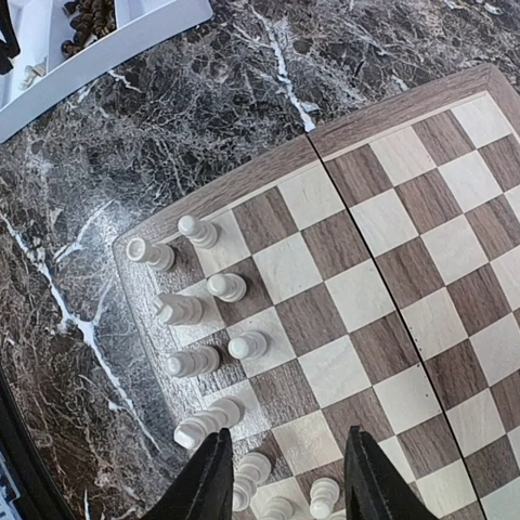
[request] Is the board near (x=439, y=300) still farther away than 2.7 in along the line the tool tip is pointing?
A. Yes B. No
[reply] A
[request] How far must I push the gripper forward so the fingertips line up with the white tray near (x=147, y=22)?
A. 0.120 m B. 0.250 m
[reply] B
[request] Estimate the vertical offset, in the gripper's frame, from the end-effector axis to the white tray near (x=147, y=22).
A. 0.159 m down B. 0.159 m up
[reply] B
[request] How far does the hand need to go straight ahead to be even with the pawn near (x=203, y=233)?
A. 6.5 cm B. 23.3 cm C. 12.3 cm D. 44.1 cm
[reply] C
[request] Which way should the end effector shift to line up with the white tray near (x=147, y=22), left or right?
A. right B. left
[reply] B
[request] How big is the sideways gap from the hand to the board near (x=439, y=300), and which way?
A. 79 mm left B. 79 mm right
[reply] B
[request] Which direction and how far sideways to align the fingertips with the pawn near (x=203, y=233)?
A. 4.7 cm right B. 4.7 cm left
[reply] B
